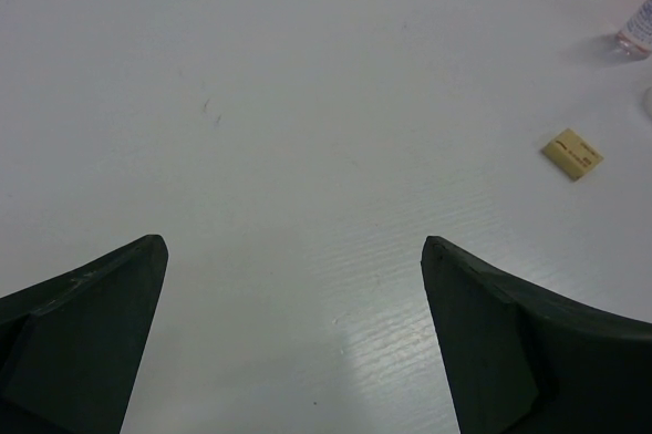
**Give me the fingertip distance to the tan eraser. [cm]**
24.4 cm

